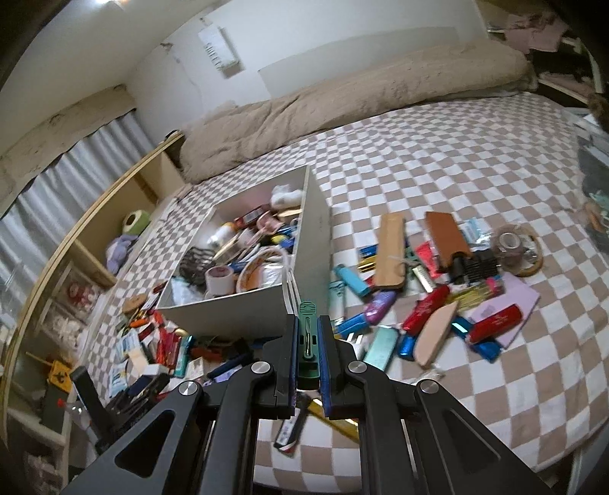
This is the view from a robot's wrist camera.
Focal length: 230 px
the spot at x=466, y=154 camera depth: 43.4 cm
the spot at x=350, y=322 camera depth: 28.7 cm
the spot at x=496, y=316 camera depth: 19.6 cm
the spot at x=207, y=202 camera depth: 87.1 cm
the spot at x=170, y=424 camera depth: 5.0 cm
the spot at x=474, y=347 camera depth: 20.2 cm
